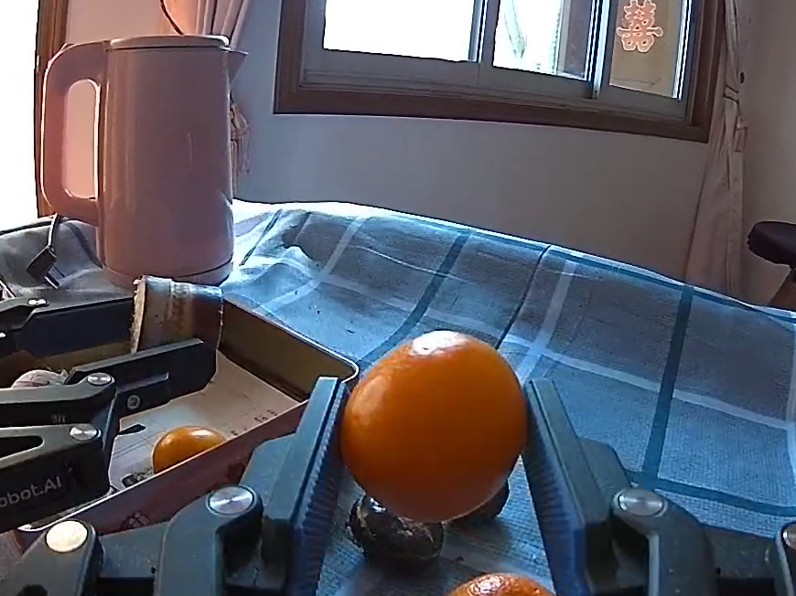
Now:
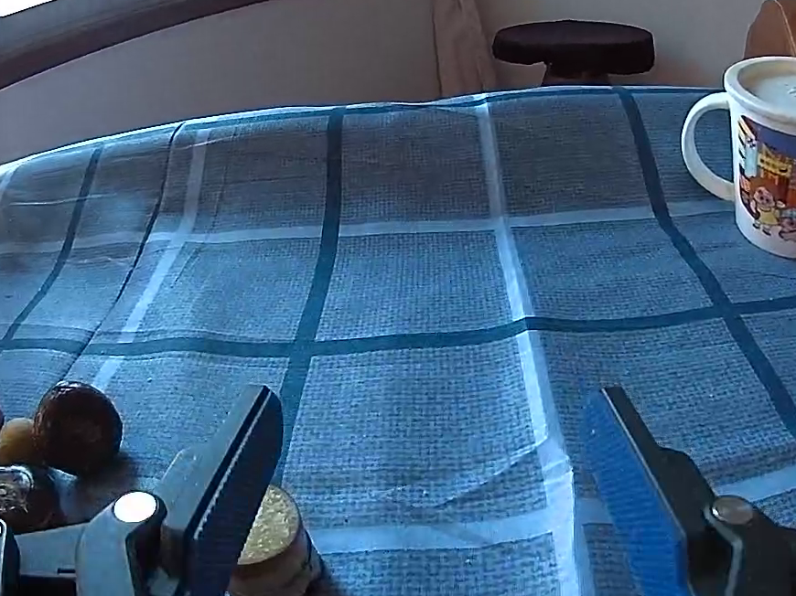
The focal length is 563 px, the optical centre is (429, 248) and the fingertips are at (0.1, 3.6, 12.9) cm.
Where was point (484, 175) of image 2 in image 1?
[788, 384]
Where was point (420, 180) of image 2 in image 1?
[741, 372]
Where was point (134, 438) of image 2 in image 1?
[511, 507]
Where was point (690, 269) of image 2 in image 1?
out of view
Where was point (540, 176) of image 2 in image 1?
out of view
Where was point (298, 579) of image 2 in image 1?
out of view
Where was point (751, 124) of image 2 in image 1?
out of view
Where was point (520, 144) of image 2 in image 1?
out of view
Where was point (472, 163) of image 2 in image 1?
[782, 371]
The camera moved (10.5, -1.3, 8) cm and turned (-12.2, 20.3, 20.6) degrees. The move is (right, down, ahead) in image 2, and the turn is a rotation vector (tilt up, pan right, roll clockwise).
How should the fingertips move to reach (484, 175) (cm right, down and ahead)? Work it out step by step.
Same point in image 1: (788, 384)
Lens distortion: too large to triangulate
Depth by eye ≈ 36.1 cm
Right of the camera = (x - centre x) * depth / focal length = (484 - 429) * 36.1 / 563 = 3.5 cm
Down from the camera = (y - centre y) * depth / focal length = (175 - 248) * 36.1 / 563 = -4.7 cm
Offset = (right, down, depth) - fingertips = (3.5, -4.7, 36.1) - (0.1, 3.6, 12.9) = (3.4, -8.3, 23.2) cm
Between the fingers? no
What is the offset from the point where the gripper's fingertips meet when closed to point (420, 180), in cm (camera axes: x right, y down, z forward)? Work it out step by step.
Same point in image 1: (741, 372)
Lens distortion: too large to triangulate
Depth by eye ≈ 36.5 cm
Right of the camera = (x - centre x) * depth / focal length = (420 - 429) * 36.5 / 563 = -0.6 cm
Down from the camera = (y - centre y) * depth / focal length = (180 - 248) * 36.5 / 563 = -4.4 cm
Offset = (right, down, depth) - fingertips = (-0.6, -4.4, 36.5) - (0.1, 3.6, 12.9) = (-0.7, -8.0, 23.6) cm
Between the fingers? no
